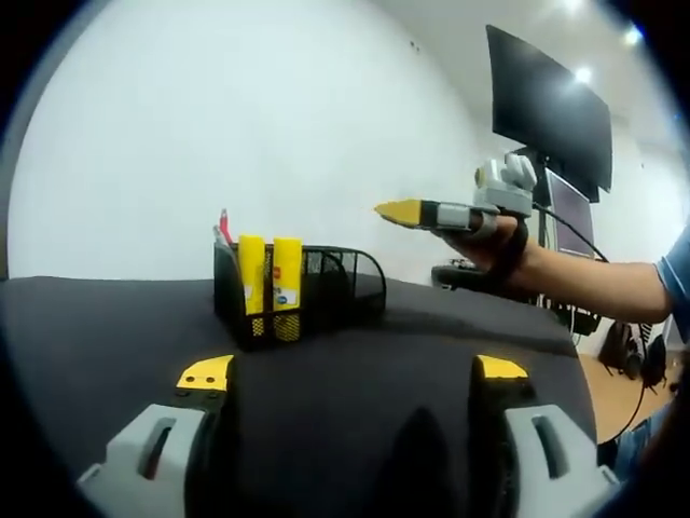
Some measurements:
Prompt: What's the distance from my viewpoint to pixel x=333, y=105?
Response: Depth: 0.706 meters.

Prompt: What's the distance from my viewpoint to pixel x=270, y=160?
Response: Depth: 0.579 meters.

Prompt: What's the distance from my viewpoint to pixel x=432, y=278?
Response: Depth: 1.320 meters.

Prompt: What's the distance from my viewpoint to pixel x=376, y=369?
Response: Depth: 0.194 meters.

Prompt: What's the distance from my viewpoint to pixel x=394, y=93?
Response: Depth: 0.932 meters.

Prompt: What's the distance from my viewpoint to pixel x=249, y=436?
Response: Depth: 0.094 meters.

